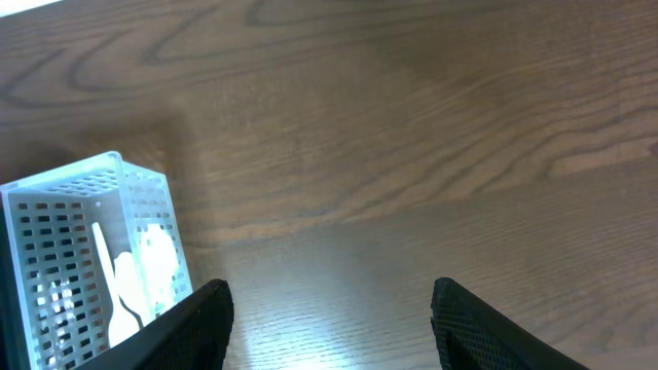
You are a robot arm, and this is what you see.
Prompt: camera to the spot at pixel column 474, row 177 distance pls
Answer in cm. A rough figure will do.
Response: 36 centimetres.

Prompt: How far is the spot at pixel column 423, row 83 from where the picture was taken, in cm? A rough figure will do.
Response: 37 centimetres.

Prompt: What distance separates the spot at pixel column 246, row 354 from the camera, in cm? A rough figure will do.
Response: 37 centimetres.

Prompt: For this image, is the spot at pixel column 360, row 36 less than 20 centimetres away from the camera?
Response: No.

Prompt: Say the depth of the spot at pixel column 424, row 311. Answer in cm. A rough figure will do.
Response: 35 centimetres.

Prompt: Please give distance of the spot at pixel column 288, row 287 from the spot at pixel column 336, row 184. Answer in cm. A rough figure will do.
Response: 13 centimetres.

